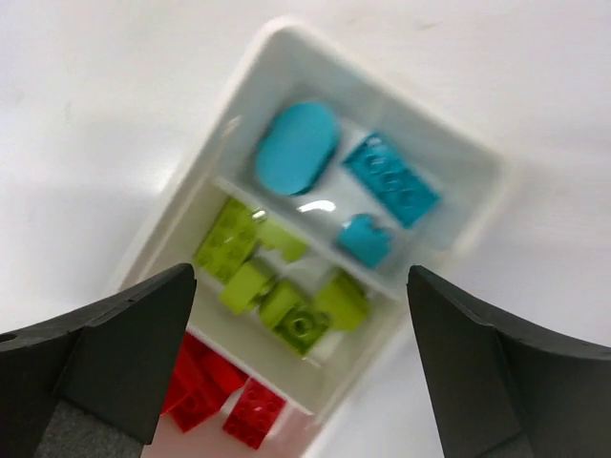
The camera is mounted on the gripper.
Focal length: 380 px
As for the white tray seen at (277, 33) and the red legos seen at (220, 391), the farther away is the red legos.
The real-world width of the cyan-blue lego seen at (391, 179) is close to 2.9 centimeters.
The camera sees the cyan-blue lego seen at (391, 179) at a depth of 24.6 centimeters.
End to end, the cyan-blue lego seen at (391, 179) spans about 6.3 centimeters.
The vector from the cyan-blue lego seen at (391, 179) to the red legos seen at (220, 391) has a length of 18.7 centimeters.
